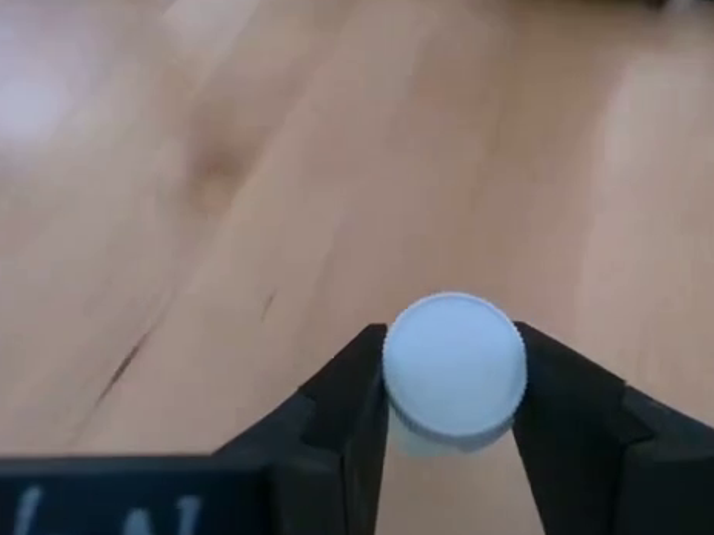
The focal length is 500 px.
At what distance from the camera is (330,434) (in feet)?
0.20

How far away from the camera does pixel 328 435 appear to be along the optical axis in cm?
6.1

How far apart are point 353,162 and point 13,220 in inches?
5.53

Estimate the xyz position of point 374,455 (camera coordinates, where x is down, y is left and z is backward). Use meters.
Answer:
(0.030, -0.003, -0.080)

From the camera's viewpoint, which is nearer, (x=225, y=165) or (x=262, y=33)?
(x=225, y=165)

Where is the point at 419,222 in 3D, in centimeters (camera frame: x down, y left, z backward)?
(-1.8, -2.6, -19.9)

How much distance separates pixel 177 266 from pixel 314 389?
0.457 feet

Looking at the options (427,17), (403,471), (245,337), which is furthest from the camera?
(427,17)

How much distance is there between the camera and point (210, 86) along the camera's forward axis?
0.803 feet

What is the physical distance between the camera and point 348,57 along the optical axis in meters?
0.25

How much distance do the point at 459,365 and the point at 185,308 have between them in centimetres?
12.9

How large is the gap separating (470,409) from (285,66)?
0.698 ft

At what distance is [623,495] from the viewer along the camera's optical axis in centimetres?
6.1

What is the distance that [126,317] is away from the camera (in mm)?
189

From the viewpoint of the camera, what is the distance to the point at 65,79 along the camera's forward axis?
0.832 ft

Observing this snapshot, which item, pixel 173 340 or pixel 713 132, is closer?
pixel 173 340

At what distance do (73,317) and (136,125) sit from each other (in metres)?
0.10

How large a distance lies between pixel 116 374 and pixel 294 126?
0.410ft

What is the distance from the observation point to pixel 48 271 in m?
0.20

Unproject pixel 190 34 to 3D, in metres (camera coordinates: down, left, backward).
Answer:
(-0.122, 0.086, -0.265)

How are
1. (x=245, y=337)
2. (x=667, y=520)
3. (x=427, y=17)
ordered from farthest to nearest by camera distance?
(x=427, y=17) → (x=245, y=337) → (x=667, y=520)

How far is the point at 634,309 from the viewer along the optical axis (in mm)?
174
